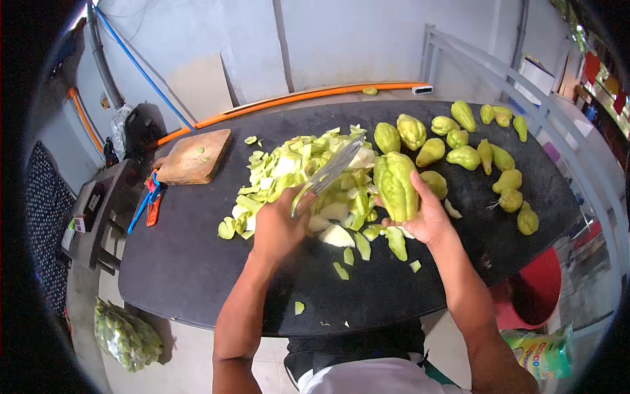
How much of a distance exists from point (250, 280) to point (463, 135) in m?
0.68

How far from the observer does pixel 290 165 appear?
1.507 ft

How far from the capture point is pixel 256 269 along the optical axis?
0.953 ft

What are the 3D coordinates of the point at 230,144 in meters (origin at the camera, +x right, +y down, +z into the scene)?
(-0.365, -0.150, 0.637)

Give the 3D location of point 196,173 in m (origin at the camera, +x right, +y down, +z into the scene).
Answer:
(-0.434, -0.042, 0.531)

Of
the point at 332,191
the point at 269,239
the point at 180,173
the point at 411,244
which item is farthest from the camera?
the point at 180,173

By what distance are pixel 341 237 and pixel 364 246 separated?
50 mm

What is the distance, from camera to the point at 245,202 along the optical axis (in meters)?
0.45

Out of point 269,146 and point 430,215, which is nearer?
point 430,215

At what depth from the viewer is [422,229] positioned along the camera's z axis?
12.91 inches

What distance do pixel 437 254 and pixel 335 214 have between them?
0.755 feet

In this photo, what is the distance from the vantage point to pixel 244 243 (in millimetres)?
416

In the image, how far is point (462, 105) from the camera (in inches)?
24.70

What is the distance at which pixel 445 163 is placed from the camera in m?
0.55

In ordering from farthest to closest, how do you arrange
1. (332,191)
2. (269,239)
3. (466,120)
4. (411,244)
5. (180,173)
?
(466,120)
(180,173)
(332,191)
(411,244)
(269,239)

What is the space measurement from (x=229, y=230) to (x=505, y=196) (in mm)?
706

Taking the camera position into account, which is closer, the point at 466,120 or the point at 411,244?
the point at 411,244

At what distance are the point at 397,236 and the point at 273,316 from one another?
0.956 ft

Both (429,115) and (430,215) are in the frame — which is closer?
(430,215)

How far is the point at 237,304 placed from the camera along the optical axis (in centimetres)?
26.0

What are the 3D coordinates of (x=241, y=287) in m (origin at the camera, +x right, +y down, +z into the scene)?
(-0.153, 0.166, 0.276)

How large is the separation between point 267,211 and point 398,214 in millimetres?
210

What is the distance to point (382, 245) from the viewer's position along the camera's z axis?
39.2 centimetres
